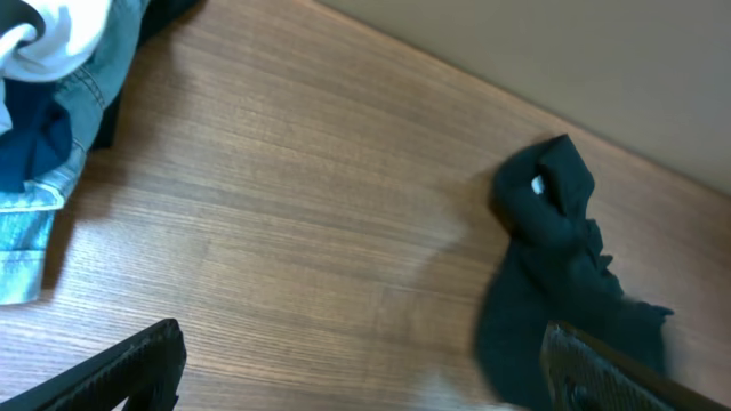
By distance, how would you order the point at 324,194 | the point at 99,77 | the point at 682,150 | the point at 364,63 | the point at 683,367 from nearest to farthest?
the point at 99,77
the point at 324,194
the point at 364,63
the point at 683,367
the point at 682,150

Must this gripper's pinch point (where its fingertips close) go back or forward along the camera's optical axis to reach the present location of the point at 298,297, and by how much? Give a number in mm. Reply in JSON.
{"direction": "forward", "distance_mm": 235}

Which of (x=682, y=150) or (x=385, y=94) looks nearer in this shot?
(x=385, y=94)

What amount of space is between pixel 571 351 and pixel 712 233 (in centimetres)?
72.3

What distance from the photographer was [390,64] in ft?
1.39

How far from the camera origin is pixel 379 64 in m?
0.42

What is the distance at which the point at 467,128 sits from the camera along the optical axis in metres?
0.45

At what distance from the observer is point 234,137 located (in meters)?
0.34

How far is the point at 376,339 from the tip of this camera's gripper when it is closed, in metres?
0.27

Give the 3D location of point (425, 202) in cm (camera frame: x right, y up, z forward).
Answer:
(6.4, 0.4, 40.1)

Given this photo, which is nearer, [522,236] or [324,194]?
[324,194]

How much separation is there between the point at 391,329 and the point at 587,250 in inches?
10.70

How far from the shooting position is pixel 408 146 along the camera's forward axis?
1.342ft

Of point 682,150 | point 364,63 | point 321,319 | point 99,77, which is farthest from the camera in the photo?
point 682,150

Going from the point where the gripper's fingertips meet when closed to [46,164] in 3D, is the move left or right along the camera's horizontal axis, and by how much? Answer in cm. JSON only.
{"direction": "left", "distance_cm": 19.7}

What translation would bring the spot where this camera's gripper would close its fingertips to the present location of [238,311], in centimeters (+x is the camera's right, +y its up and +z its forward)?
(-10.6, -5.4, 21.5)

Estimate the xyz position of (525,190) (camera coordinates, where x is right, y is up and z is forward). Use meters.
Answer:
(0.182, 0.019, 0.420)

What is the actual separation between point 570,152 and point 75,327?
53.6 centimetres

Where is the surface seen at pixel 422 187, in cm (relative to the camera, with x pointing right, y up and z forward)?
(6.1, 2.0, 40.4)

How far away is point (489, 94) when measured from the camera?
473 millimetres

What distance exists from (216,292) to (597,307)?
43.7cm

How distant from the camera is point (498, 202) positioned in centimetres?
43.9

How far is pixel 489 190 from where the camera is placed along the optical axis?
439mm

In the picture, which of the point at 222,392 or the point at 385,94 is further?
the point at 385,94

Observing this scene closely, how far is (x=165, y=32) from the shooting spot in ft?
1.11

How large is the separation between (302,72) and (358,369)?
295 millimetres

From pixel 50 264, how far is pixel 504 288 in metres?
0.42
